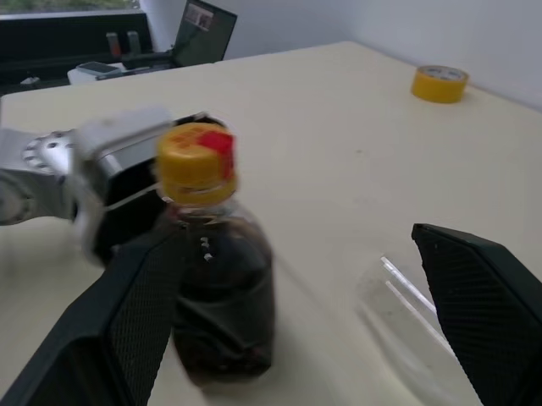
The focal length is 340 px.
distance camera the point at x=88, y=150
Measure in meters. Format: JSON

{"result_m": 0.14}

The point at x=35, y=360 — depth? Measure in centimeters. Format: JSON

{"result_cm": 5}

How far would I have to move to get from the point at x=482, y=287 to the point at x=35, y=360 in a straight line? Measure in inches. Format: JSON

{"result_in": 3}

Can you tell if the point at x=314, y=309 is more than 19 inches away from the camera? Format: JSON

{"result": false}

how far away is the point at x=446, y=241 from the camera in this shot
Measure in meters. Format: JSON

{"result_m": 0.08}

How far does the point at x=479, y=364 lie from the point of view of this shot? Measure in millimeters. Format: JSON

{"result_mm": 72}

